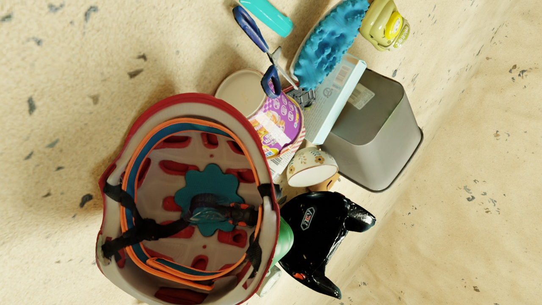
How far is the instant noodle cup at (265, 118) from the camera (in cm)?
54.7
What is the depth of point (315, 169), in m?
0.82
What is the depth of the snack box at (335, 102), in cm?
72.0
